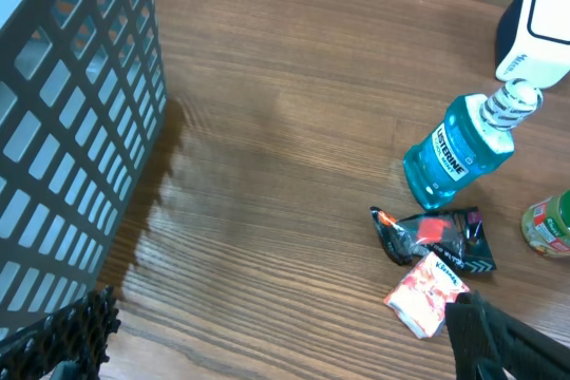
how much further does the gripper need to advance to be level with the packet seen at 444,232
Use centimeters. Reply in plain English. Answer: 24.9 cm more.
how much further does the gripper need to advance to be level with the mouthwash bottle seen at 463,151
Use centimeters. Reply in plain English. Answer: 23.4 cm more.
how much further does the gripper need to advance to be level with the green-lidded jar seen at 569,223
Use centimeters. Reply in plain English. Answer: 22.9 cm more.
